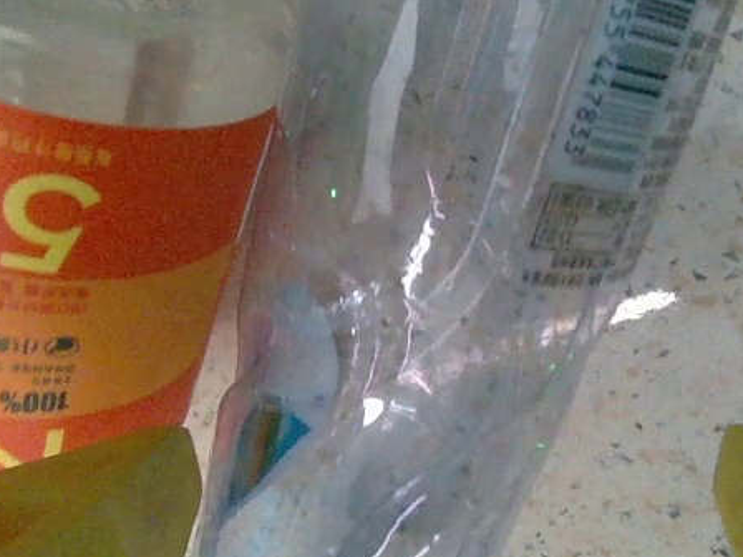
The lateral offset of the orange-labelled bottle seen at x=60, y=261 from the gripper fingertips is 2.0 in to the left.
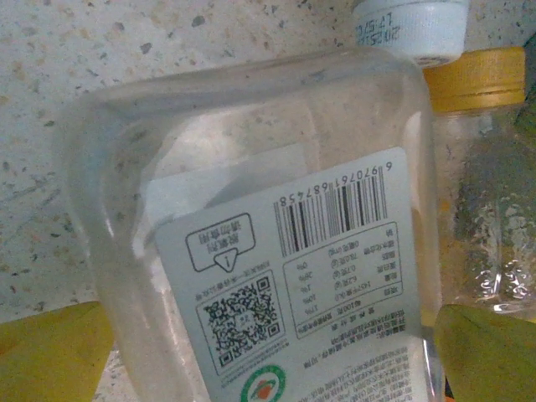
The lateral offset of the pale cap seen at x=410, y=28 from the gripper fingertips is 1.4 in to the right.
